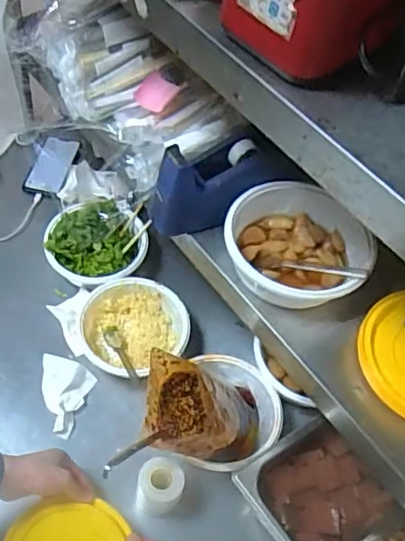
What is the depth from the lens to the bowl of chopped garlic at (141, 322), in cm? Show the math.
Opposite edges: (79, 327), (191, 327)
Physical size parallel to the image plane ≈ 17.8 cm
Size in pixels = 191 - 79 = 112 px
Focal length ≈ 560 px
Distance = focal length × physical size / size in pixels = 560 × 17.8 / 112 = 89.0 cm
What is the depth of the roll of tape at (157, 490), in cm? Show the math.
Opposite edges: (159, 456), (159, 516)
Physical size parallel to the image plane ≈ 7.8 cm
Size in pixels = 516 - 456 = 60 px
Distance = focal length × physical size / size in pixels = 560 × 7.8 / 60 = 72.8 cm
